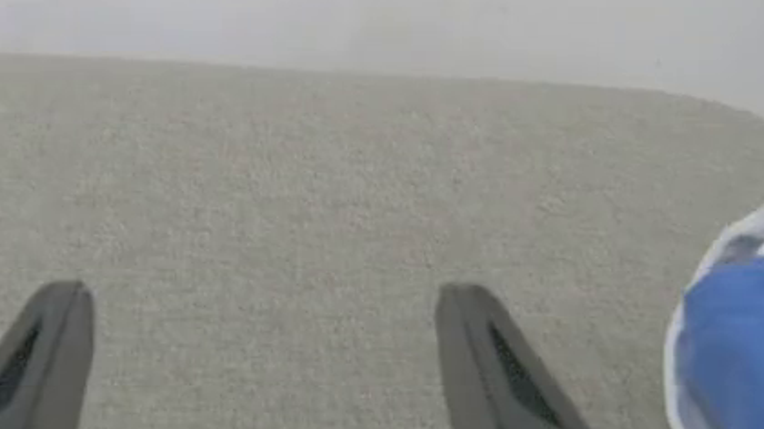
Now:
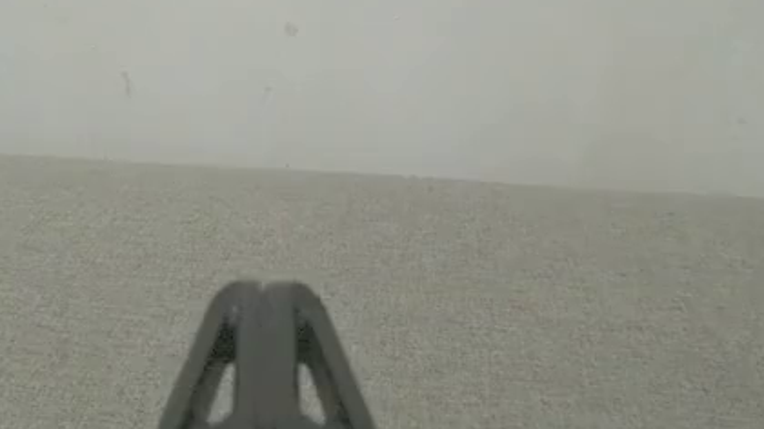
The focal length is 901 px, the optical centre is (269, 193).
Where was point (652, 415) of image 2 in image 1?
[366, 294]
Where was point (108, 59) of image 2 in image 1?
out of view
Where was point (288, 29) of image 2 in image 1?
out of view
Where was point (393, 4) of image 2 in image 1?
out of view
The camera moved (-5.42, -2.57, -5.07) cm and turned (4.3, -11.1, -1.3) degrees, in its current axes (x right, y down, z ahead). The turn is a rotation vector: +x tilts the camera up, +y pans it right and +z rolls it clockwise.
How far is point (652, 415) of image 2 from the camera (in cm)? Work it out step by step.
Match in image 1: (366, 294)
Lens distortion: small
Corrected for the turn = (366, 294) rotated by (-4.3, 11.1, 1.3) degrees = (548, 373)
Parallax in x = 548 − 652 = -104 px
Pixels from centre = 548 − 269 = 279 px
Depth = (focal length × move right − pixels from centre × move ahead) ÷ parallax = (901 × (-5.42) − 279 × (-5.07)) ÷ (-104) = (-4883.42 − (-1414.53)) ÷ (-104) = -3468.89 ÷ (-104) = 33.4 cm
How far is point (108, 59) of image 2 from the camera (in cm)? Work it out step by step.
Match in image 1: out of view, so can't triangulate
Depth by eye ≈ 65.5 cm
